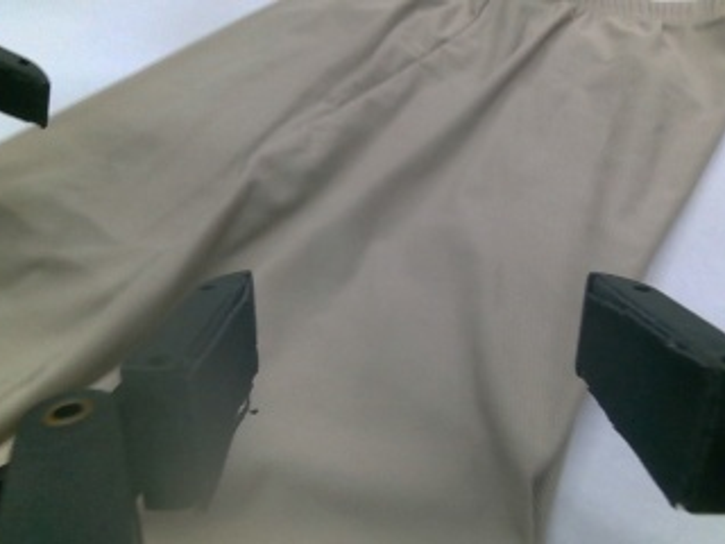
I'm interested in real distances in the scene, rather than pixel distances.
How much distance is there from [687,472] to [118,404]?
79mm

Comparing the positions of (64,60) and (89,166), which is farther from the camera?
(64,60)

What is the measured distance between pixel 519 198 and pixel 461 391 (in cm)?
9.4

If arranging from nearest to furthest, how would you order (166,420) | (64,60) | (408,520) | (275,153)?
(166,420) < (408,520) < (275,153) < (64,60)

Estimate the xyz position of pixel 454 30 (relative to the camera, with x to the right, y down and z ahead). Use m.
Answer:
(0.056, -0.147, 0.297)

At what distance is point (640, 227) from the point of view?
0.19 metres

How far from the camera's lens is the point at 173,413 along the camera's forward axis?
0.06m

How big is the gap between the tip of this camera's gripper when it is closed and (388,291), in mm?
70

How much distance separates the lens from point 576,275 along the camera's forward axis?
179mm

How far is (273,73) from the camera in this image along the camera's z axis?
29.3 cm

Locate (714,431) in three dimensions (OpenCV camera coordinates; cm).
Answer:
(4.9, 2.2, 6.6)

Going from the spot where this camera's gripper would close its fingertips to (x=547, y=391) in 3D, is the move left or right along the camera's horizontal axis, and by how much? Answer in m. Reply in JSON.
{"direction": "right", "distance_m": 0.046}

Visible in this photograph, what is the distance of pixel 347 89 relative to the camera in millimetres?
270

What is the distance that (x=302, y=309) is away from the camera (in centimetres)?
18.0

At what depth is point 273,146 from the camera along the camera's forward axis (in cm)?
24.5

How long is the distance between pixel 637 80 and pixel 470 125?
0.312ft

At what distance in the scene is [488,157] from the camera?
0.742ft

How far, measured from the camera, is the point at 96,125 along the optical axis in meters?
0.27

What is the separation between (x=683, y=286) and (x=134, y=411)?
0.591 ft

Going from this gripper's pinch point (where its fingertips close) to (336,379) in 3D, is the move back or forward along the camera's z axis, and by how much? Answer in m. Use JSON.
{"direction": "forward", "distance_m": 0.049}

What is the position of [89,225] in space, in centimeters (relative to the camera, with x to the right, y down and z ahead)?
(-12.0, -2.1, 21.9)

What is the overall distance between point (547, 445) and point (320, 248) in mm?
109

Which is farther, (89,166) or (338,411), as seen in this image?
(89,166)

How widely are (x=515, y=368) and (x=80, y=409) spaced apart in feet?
0.42

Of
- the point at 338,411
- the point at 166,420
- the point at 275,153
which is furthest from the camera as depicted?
the point at 275,153

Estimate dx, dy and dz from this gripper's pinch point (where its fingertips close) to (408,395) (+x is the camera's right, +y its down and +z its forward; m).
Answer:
(0.003, 0.033, 0.043)
